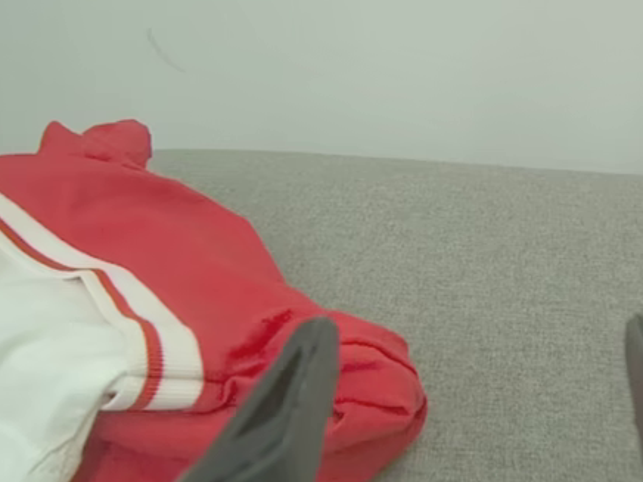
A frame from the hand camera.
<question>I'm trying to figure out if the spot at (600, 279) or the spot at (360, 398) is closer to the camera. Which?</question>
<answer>The spot at (360, 398)</answer>
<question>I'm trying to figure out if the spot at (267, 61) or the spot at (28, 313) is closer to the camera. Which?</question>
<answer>The spot at (28, 313)</answer>
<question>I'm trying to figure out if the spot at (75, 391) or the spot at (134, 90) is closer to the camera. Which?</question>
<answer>The spot at (75, 391)</answer>
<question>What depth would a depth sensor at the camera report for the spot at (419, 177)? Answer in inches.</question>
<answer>17.0 inches</answer>
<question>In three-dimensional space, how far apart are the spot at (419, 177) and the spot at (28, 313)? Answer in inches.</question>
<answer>10.0 inches</answer>
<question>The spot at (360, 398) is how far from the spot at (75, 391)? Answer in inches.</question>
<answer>2.9 inches</answer>
